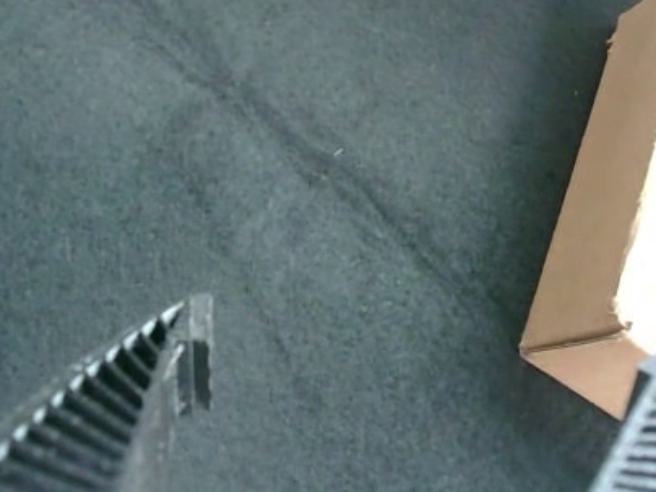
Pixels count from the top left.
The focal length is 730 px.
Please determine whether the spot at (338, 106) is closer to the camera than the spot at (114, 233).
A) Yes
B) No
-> B
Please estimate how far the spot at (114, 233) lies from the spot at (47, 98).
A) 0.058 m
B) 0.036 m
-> A
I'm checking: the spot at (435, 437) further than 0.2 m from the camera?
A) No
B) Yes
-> B
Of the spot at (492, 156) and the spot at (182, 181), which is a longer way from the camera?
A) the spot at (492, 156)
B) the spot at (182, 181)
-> A
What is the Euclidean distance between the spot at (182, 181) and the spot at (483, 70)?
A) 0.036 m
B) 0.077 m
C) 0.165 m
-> C
